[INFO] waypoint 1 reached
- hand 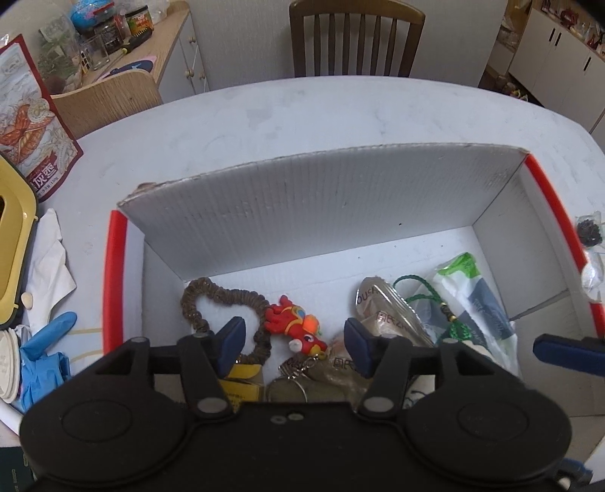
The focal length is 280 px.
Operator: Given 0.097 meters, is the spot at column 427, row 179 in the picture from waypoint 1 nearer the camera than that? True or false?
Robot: false
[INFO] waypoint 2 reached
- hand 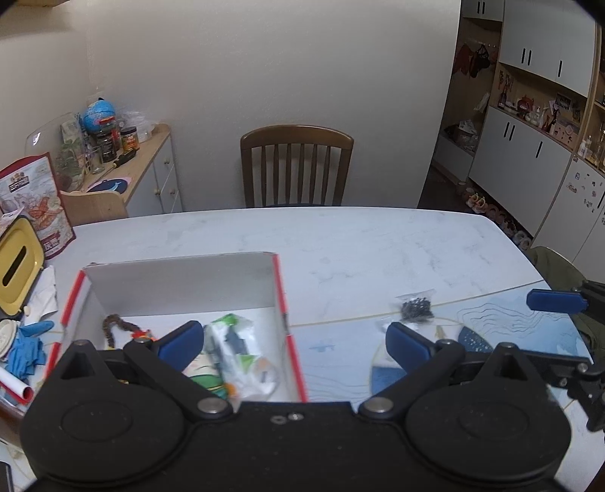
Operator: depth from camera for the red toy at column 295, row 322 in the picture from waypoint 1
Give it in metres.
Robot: 0.179 meters
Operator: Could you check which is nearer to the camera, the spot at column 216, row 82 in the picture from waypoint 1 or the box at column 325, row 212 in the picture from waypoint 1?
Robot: the box at column 325, row 212 in the picture from waypoint 1
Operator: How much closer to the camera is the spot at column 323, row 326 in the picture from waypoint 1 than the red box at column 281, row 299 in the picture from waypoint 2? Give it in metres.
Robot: 0.098 meters
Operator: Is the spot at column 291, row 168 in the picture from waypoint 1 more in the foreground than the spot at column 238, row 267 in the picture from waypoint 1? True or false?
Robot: true
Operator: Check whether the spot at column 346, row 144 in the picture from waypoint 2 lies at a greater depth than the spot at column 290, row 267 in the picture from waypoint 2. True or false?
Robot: true
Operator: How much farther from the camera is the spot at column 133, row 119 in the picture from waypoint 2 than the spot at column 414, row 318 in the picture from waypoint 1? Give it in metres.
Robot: 0.667 meters
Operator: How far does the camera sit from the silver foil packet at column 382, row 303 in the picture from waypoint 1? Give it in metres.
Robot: 0.175 meters
